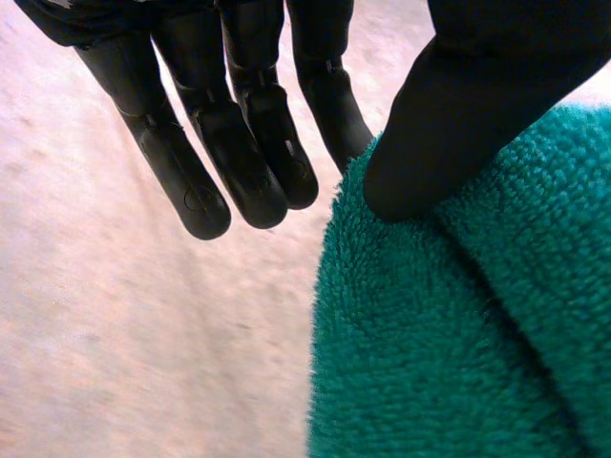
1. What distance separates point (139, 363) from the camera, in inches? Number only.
21.1
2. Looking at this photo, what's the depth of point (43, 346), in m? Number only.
0.494
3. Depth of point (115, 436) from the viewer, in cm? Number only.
49.2
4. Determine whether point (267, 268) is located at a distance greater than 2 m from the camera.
no
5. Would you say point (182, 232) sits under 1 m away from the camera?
yes
